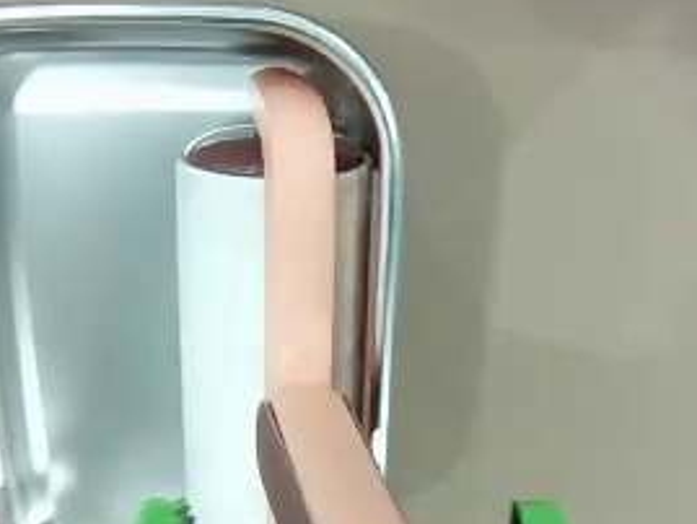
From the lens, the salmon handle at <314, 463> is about 16 centimetres away.
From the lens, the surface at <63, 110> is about 24 centimetres away.
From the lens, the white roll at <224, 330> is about 21 centimetres away.
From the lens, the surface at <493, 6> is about 22 centimetres away.
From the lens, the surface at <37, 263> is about 25 centimetres away.
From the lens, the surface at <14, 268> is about 25 centimetres away.
